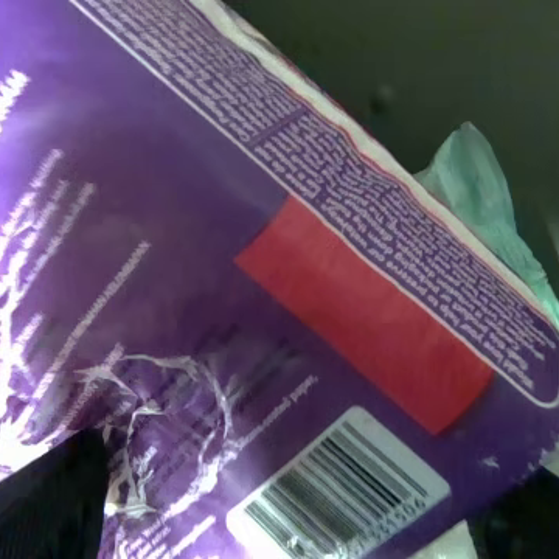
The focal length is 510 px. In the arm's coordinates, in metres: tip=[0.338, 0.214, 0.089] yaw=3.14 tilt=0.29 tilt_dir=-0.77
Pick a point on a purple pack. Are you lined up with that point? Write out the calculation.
Purple pack: at (137, 255)
Going straight down, the gripper lands at: (275, 459)
Offset right in the image: about -0.017 m
Offset up in the image: about 0.042 m
Image right, in the arm's axes = (cos(yaw), sin(yaw)) = (cos(3.14), sin(3.14)) = (-1.000, 0.002)
Image up, in the arm's axes = (-sin(yaw), cos(yaw)) = (-0.002, -1.000)
Move = offset right * image right + offset up * image up = -0.017 * (-1.000, 0.002) + 0.042 * (-0.002, -1.000) = (0.017, -0.042) m
Target = tip + move = (0.338, 0.214) + (0.017, -0.042) = (0.355, 0.172) m
Distance to move = sqrt(0.017^2 + (-0.042)^2) = 0.045 m
Lined up (within 0.02 m)? 0.045 >= 0.02, so no
